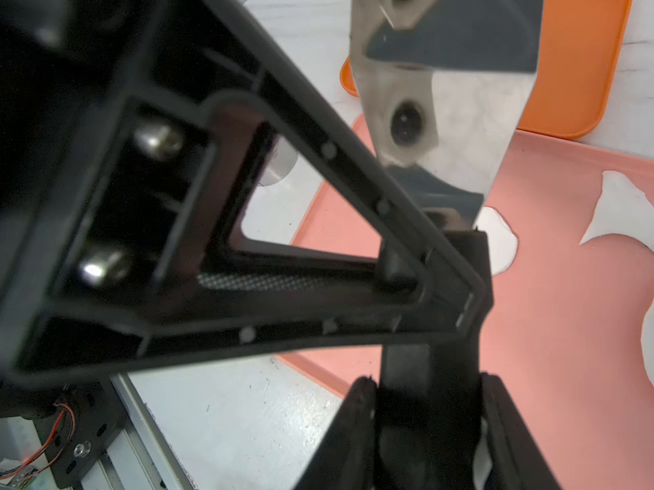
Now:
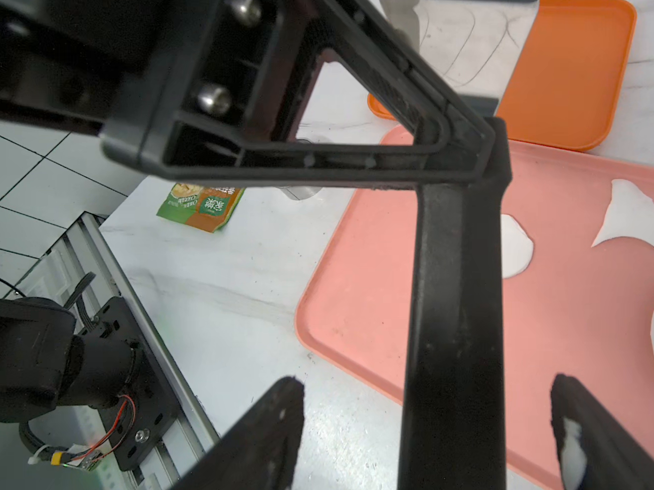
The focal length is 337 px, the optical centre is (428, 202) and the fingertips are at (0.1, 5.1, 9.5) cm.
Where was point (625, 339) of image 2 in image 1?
[613, 346]
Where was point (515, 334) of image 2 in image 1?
[496, 339]
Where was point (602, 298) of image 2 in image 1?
[590, 300]
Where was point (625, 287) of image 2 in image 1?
[615, 289]
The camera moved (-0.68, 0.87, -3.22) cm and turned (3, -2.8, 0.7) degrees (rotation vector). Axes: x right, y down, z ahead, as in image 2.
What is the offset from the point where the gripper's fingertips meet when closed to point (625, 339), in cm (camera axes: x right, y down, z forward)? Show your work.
Same point in image 1: (613, 346)
Lens distortion: small
Without the rotation = (613, 346) rotated by (-3, 2.8, -0.7) degrees = (642, 369)
Shift in y = 369 - 339 = 30 px
Pixels from centre = 369 - 202 = 167 px
Depth = (focal length · move down - pixels from centre · move ahead) / shift = (337 · 0.87 - 167 · (-3.22)) / 30 = (293.19 - (-537.74)) / 30 = 830.93 / 30 = 27.7 cm
Right of the camera ≈ 16.2 cm
Down from the camera ≈ 10.5 cm
From the fingertips = (right, down, depth) - fingertips = (16.2, 10.5, 27.7) - (0.1, 5.1, 9.5) = (16.1, 5.4, 18.2) cm
Between the fingers? no
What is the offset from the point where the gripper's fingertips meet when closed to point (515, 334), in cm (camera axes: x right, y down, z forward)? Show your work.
Same point in image 1: (496, 339)
Lens distortion: small
Without the rotation = (496, 339) rotated by (-3, 2.8, -0.7) degrees = (517, 361)
Shift in y = 361 - 334 = 27 px
Pixels from centre = 361 - 202 = 159 px
Depth = (focal length · move down - pixels from centre · move ahead) / shift = (337 · 0.87 - 159 · (-3.22)) / 27 = (293.19 - (-511.98)) / 27 = 805.17 / 27 = 29.8 cm
Right of the camera ≈ 7.7 cm
Down from the camera ≈ 10.9 cm
From the fingertips = (right, down, depth) - fingertips = (7.7, 10.9, 29.8) - (0.1, 5.1, 9.5) = (7.6, 5.8, 20.3) cm
Between the fingers? no
